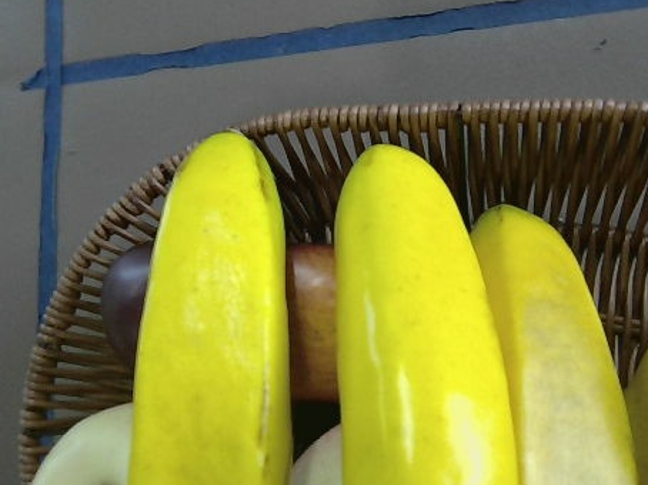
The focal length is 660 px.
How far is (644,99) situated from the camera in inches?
9.45

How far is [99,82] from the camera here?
1.041ft

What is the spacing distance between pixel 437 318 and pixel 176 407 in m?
0.062

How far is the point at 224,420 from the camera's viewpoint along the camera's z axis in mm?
148

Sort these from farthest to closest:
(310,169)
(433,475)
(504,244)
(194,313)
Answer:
1. (310,169)
2. (504,244)
3. (194,313)
4. (433,475)

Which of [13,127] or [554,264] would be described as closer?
[554,264]

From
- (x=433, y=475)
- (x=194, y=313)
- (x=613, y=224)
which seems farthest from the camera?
(x=613, y=224)

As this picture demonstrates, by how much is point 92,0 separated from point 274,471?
0.850ft

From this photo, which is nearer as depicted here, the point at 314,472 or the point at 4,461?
the point at 314,472

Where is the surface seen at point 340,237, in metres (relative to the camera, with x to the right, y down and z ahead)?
(0.004, -0.001, 0.166)

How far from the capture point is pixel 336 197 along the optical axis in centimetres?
24.6

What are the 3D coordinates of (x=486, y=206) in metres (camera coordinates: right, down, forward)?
(0.058, -0.013, 0.233)

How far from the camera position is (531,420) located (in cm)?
14.3

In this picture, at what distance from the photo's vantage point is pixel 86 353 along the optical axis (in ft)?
0.854

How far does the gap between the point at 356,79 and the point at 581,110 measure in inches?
4.05

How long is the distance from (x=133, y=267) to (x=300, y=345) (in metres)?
0.075

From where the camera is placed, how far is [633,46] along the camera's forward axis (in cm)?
24.4

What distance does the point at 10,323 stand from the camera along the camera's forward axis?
1.042 ft

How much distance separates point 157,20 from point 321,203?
129 millimetres

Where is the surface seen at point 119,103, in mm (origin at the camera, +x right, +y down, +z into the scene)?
(-93, -63, 313)

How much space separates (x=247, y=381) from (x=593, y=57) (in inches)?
7.31

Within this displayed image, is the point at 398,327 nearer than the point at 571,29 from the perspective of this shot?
Yes

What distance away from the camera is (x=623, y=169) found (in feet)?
0.694
